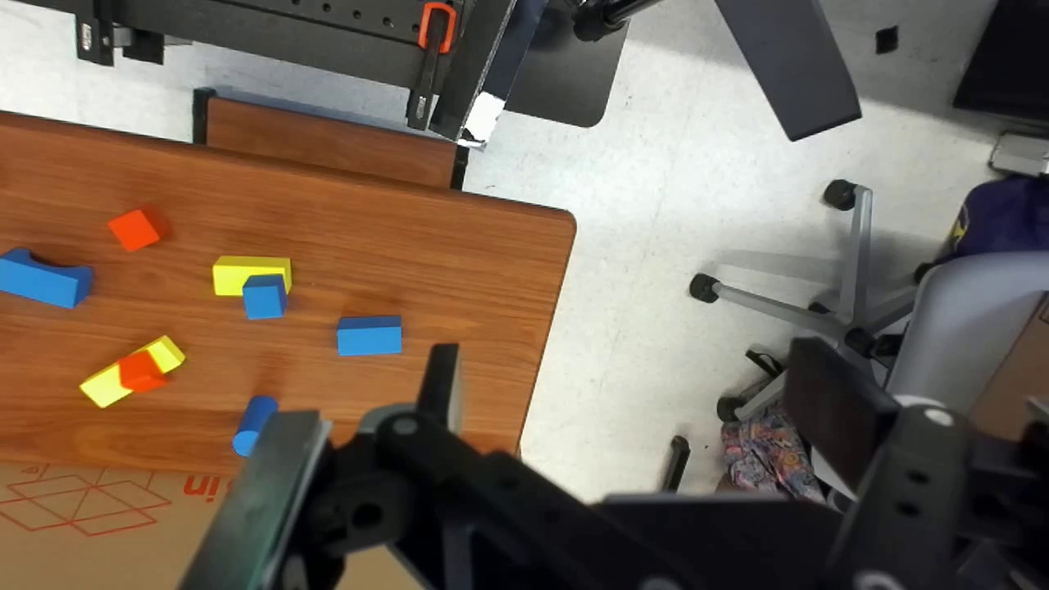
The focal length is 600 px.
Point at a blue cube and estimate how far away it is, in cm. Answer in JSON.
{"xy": [370, 334], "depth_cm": 56.7}
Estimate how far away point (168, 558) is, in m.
0.558
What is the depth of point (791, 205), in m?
1.432
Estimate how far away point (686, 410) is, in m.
1.637
